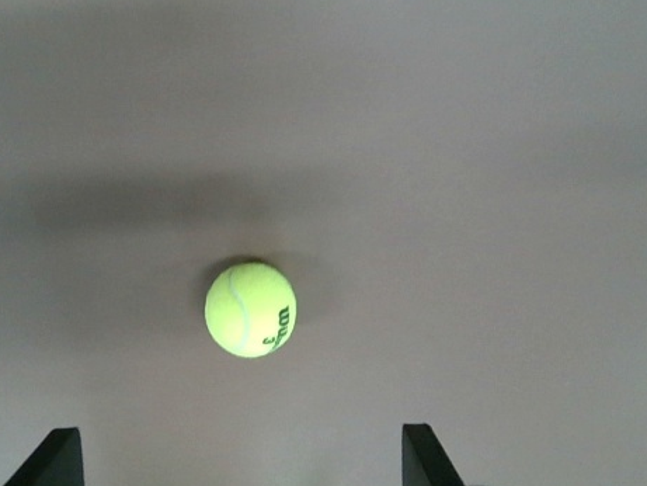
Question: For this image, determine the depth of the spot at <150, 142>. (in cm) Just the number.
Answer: 35.1

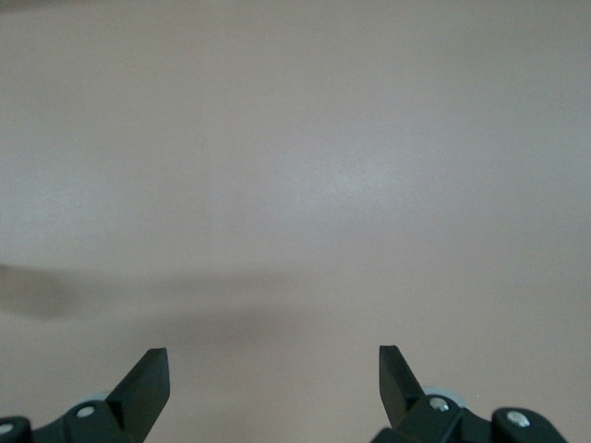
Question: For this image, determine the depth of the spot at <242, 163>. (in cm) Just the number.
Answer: 58.2

